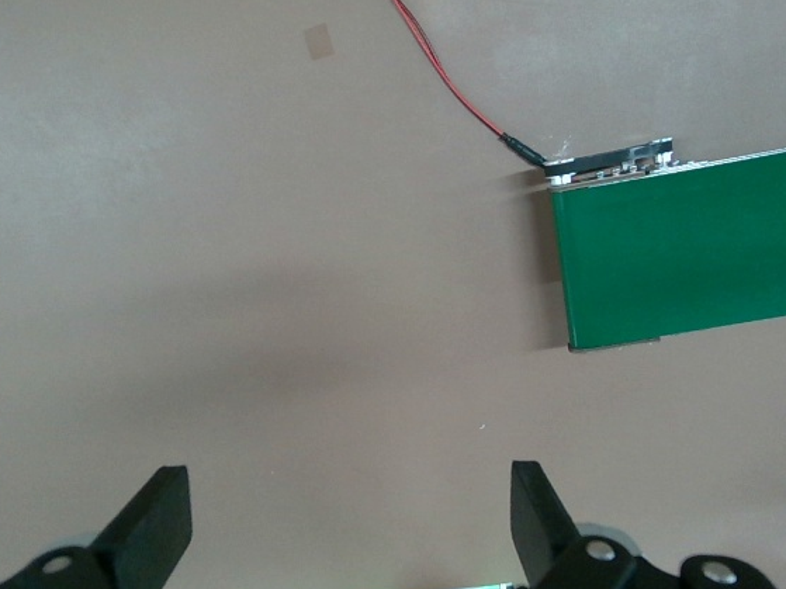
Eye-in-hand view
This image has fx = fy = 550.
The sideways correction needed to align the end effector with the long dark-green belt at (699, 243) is 285 mm right.
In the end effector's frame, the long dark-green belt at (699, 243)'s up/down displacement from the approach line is 58 mm up.
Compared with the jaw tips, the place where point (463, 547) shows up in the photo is lower.
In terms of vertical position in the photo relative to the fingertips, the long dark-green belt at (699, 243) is further up.
